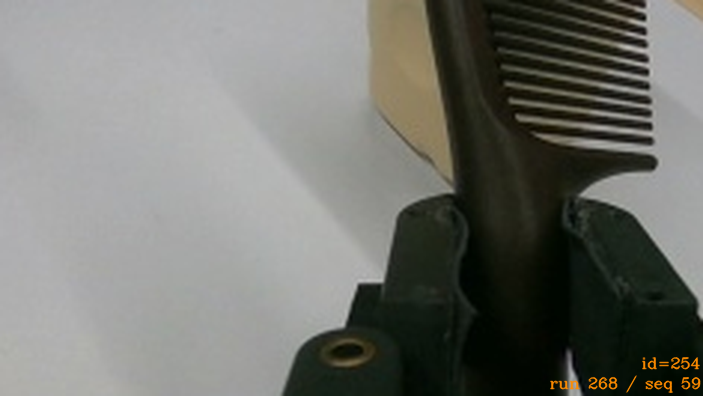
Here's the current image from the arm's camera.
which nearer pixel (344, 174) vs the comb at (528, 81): The comb at (528, 81).
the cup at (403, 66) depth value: 251 millimeters.
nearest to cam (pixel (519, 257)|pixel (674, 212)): Pixel (519, 257).
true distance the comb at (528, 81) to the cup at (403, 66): 148 millimeters.
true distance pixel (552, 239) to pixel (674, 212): 203 millimeters.
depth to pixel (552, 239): 95 millimeters.
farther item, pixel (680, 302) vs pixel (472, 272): Pixel (472, 272).
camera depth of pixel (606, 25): 120 millimeters.
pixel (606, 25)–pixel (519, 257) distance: 55 millimeters.
